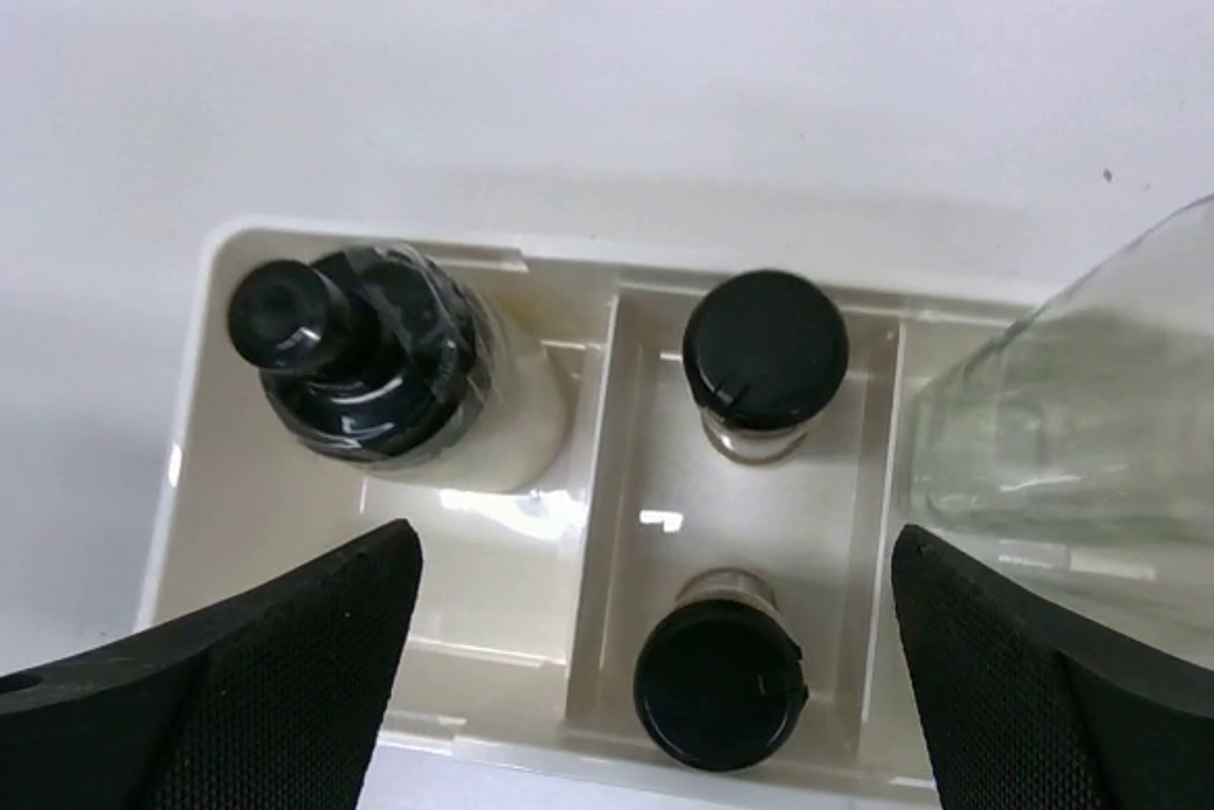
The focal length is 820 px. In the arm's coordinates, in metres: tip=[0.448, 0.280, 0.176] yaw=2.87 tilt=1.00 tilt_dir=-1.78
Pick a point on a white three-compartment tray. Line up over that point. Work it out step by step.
White three-compartment tray: at (548, 584)
Where the gripper would land: (715, 542)
Offset right in the image ≈ -0.062 m
Offset up in the image ≈ -0.015 m
Image right, in the arm's axes = (cos(yaw), sin(yaw)) = (cos(2.87), sin(2.87)) = (-0.963, 0.268)
Image up, in the arm's axes = (-sin(yaw), cos(yaw)) = (-0.268, -0.963)
Move = offset right × image right + offset up × image up = -0.062 × (-0.963, 0.268) + (-0.015) × (-0.268, -0.963) = (0.064, -0.002) m
Goal = tip + move = (0.448, 0.280) + (0.064, -0.002) = (0.512, 0.278) m
Distance to move = √(0.064² + (-0.002)²) = 0.064 m
Lined up before the move (within 0.02 m)? 0.064 ≥ 0.02, so no
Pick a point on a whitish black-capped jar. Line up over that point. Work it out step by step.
Whitish black-capped jar: at (765, 338)
Where the gripper would land: (715, 542)
Offset right in the image ≈ 0.021 m
Offset up in the image ≈ 0.049 m
Image right, in the arm's axes = (cos(yaw), sin(yaw)) = (cos(2.87), sin(2.87)) = (-0.963, 0.268)
Image up, in the arm's axes = (-sin(yaw), cos(yaw)) = (-0.268, -0.963)
Move = offset right × image right + offset up × image up = 0.021 × (-0.963, 0.268) + 0.049 × (-0.268, -0.963) = (-0.033, -0.042) m
Goal = tip + move = (0.448, 0.280) + (-0.033, -0.042) = (0.415, 0.238) m
Distance to move = √((-0.033)² + (-0.042)²) = 0.053 m
Lined up before the move (within 0.02 m)? 0.053 ≥ 0.02, so no
